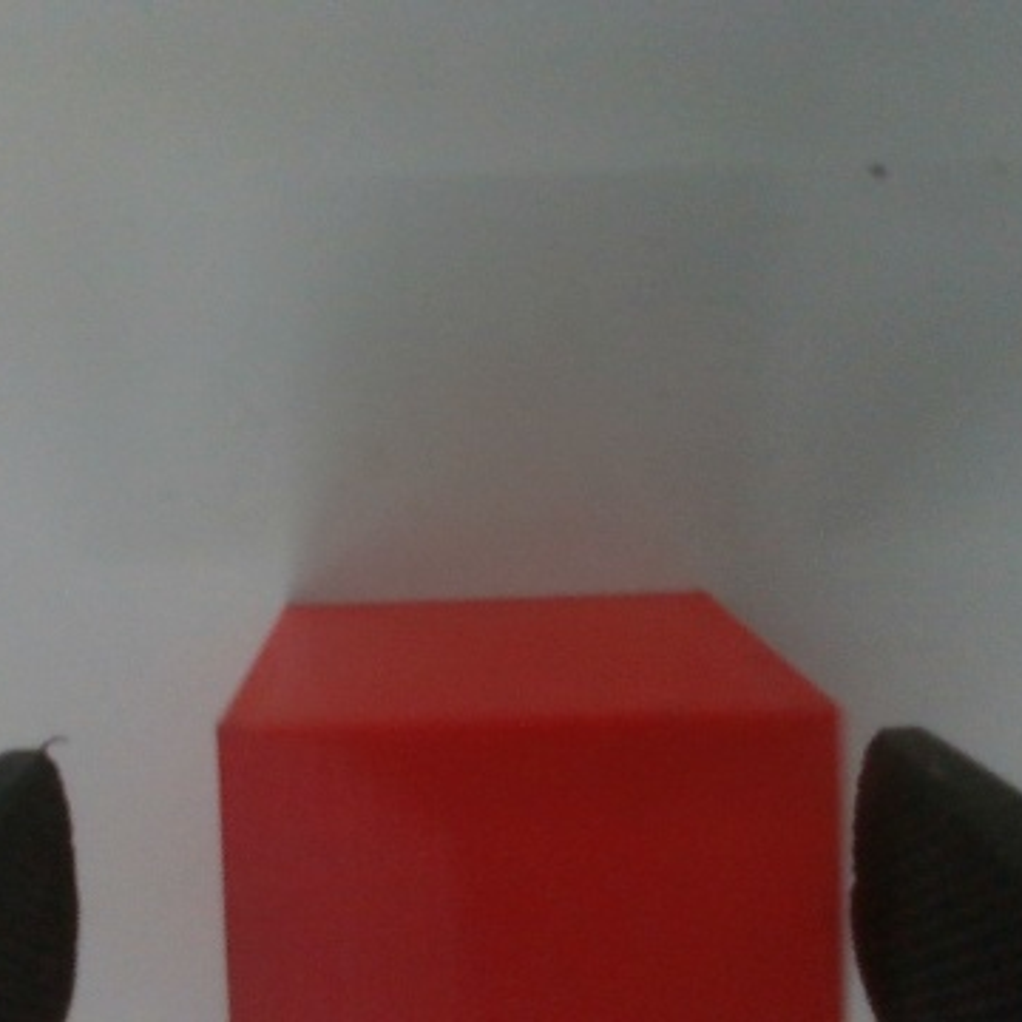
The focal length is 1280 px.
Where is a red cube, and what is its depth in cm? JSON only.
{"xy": [535, 770], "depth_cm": 10.3}
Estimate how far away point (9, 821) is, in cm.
10.4
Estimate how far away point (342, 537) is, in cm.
15.5
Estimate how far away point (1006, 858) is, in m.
0.09
